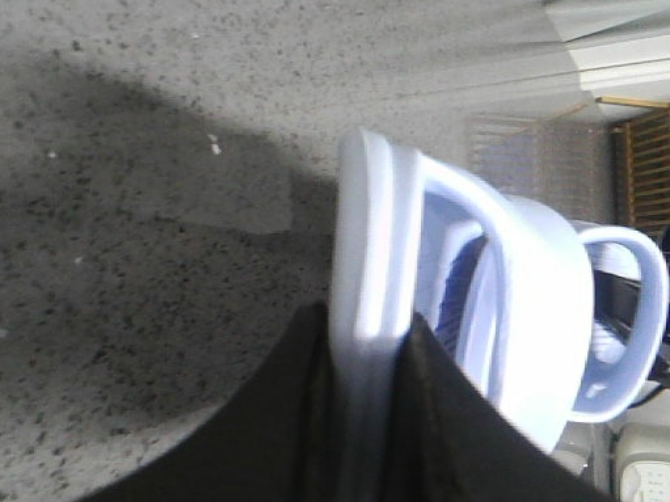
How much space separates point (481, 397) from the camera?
89 mm

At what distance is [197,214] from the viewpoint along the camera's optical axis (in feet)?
0.747

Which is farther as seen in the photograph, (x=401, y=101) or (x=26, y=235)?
(x=401, y=101)

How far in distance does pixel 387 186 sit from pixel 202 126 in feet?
0.431

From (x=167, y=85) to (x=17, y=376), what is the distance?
101 mm

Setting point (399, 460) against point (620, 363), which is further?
point (620, 363)

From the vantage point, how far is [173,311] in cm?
21.8

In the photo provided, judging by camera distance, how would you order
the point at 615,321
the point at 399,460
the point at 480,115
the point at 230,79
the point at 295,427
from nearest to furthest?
1. the point at 295,427
2. the point at 399,460
3. the point at 230,79
4. the point at 615,321
5. the point at 480,115

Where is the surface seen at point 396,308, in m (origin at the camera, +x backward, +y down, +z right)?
(-0.110, 0.010, 0.011)

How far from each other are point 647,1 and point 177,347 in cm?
81.7

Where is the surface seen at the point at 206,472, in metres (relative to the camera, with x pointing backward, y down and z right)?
(-0.067, 0.022, -0.013)

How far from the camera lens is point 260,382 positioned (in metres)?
0.092

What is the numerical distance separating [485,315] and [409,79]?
25.8 centimetres

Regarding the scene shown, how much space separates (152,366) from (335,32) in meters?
0.194

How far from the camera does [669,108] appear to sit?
132.8 centimetres

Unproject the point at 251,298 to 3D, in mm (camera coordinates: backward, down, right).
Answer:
(-254, 18, -33)

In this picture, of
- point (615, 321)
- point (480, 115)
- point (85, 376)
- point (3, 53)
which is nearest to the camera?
point (3, 53)

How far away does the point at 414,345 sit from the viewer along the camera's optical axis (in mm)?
105

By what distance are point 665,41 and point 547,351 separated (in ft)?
3.101

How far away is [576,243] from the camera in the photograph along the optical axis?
0.217 meters

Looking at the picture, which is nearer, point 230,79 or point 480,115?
point 230,79

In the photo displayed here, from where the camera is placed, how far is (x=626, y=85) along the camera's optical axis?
3.903 ft

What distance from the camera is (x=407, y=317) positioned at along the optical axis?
0.111 m
